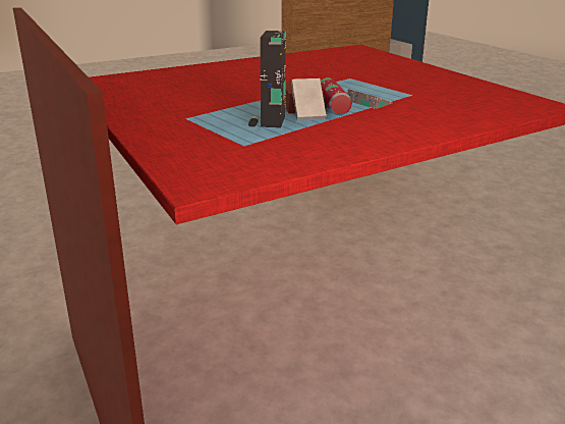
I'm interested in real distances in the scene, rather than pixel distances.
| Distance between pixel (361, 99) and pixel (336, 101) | 0.110 m |
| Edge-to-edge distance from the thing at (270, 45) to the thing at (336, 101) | 0.097 m |
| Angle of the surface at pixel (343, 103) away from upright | 0° |
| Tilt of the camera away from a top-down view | 61° |
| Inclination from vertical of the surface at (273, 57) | 0° |
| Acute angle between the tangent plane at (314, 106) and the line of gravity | 47° |
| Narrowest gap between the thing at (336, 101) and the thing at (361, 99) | 0.019 m |
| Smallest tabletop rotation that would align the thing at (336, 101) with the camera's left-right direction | 81° |
